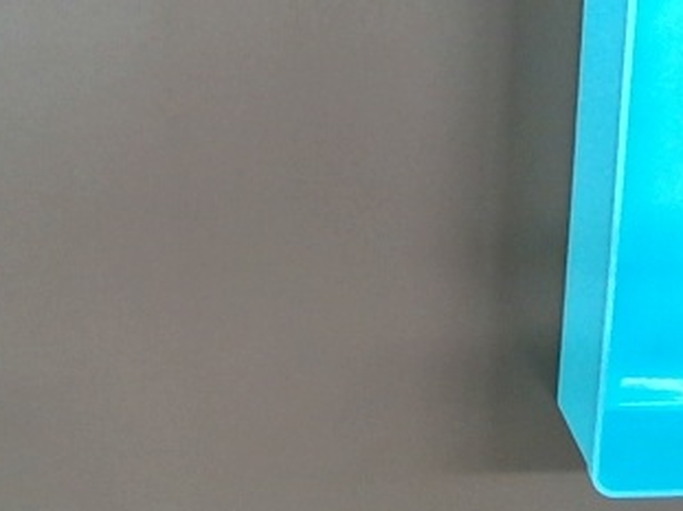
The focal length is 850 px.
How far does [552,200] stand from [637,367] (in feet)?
0.392

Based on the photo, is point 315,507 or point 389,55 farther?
point 315,507

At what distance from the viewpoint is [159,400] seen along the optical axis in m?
0.519

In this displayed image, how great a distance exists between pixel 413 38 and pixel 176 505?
12.66 inches

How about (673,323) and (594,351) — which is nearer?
(594,351)

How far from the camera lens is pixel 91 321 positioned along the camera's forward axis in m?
0.505

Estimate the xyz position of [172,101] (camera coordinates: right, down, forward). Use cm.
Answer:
(-9.6, -8.7, 47.7)

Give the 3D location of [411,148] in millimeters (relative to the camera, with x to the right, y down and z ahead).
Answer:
(40, -62, 491)

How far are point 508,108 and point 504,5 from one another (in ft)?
0.187

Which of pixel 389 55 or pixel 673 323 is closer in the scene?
pixel 389 55

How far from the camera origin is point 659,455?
485mm

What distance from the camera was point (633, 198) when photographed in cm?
50.5

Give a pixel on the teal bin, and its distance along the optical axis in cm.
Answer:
(583, 270), 48.0 cm

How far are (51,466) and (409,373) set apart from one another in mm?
232

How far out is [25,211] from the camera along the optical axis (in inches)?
19.19

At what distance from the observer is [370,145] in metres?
0.489

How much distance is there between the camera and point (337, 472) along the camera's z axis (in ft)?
1.758

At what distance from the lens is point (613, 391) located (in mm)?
535
